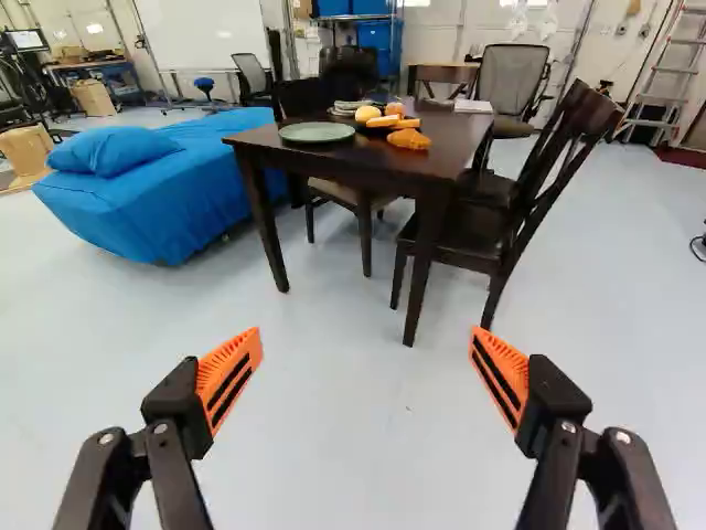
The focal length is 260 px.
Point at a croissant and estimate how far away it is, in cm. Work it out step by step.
Location: (409, 138)
Edges: (388, 135), (430, 142)
Size in the image = √((430 - 388)² + (142 - 135)²) = 43 px
True size ≈ 12.9 cm
Distance from the camera = focal length · true size / size in the image = 260 · 12.9 / 43 = 78.0 cm
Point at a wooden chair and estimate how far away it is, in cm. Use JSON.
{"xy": [470, 242], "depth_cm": 97.5}
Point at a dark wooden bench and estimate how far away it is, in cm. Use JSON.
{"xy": [341, 161], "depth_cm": 70.6}
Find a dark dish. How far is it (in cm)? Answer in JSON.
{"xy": [373, 131], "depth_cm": 92.0}
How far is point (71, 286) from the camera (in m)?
1.35
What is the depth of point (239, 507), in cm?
71.1
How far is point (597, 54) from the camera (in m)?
3.28
